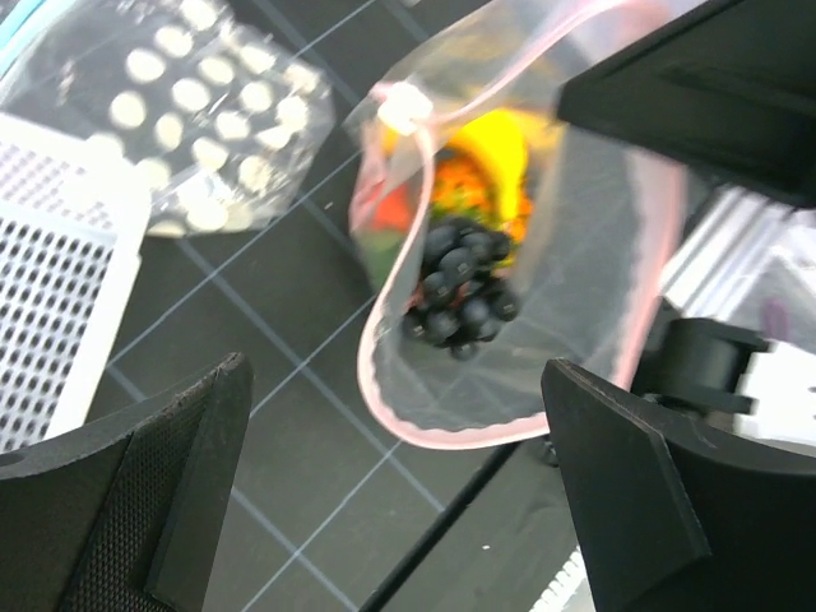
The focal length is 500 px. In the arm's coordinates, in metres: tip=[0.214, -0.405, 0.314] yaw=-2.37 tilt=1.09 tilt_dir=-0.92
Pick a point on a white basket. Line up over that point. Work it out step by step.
White basket: at (74, 203)
Where the gripper would land: (326, 396)
Offset right in the image ≈ -0.193 m
Offset up in the image ≈ 0.139 m
Image right, in the arm's axes = (cos(yaw), sin(yaw)) = (cos(-2.37), sin(-2.37)) = (-0.717, -0.697)
Image up, in the arm's axes = (-sin(yaw), cos(yaw)) = (0.697, -0.717)
Move = offset right × image right + offset up × image up = -0.193 × (-0.717, -0.697) + 0.139 × (0.697, -0.717) = (0.235, 0.035) m
Goal = tip + move = (0.214, -0.405) + (0.235, 0.035) = (0.449, -0.370) m
Distance to move = √(0.235² + 0.035²) = 0.238 m
Lined up before the move (within 0.02 m)? 0.238 ≥ 0.02, so no
